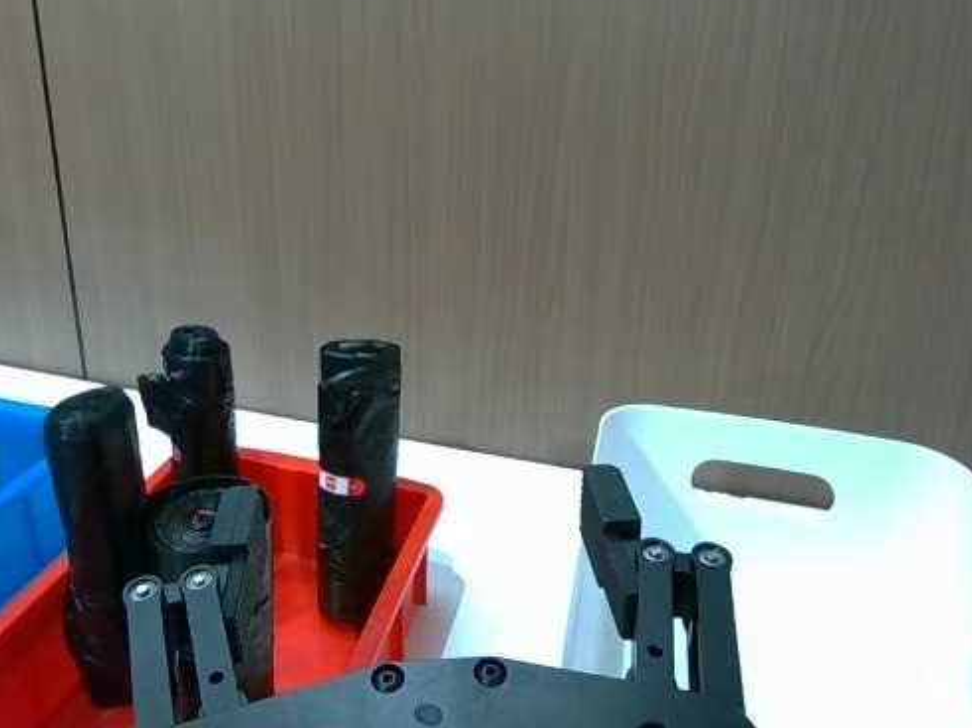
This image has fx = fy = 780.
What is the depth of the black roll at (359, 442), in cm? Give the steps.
Physical span ≈ 16.2 cm
Edges: (359, 340), (359, 623)
Apparent span = 623 - 340 = 283 px
Distance from the camera = focal length · physical span / apparent span = 780 · 16.2 / 283 = 44.7 cm
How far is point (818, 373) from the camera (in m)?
0.537
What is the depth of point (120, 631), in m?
0.383
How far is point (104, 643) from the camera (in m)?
0.381
